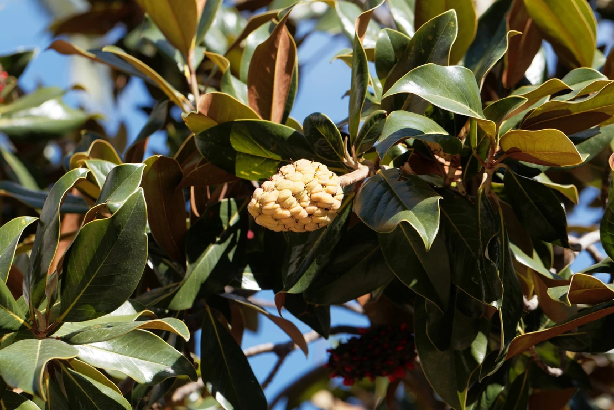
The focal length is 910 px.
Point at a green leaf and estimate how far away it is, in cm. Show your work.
Position in the image: (48, 239)
Edges: (31, 311), (70, 170)
Size in the image = sqrt((70 - 31)^2 + (311 - 170)^2) = 146 px
Real size: about 13.3 cm
Depth = focal length * real size / size in the image = 910 * 13.3 / 146 = 82.9 cm
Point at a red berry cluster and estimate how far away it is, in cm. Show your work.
Position in the image: (374, 354)
Edges: (326, 366), (413, 343)
Size in the image = sqrt((413 - 326)^2 + (366 - 343)^2) = 90 px
Real size: about 11.2 cm
Depth = focal length * real size / size in the image = 910 * 11.2 / 90 = 113.2 cm
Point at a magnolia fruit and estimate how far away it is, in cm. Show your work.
Position in the image: (297, 197)
Edges: (250, 212), (341, 185)
Size in the image = sqrt((341 - 250)^2 + (212 - 185)^2) = 95 px
Real size: about 8.2 cm
Depth = focal length * real size / size in the image = 910 * 8.2 / 95 = 78.5 cm
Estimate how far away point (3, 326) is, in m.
0.813
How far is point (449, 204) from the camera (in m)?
0.890
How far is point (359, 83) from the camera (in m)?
0.861
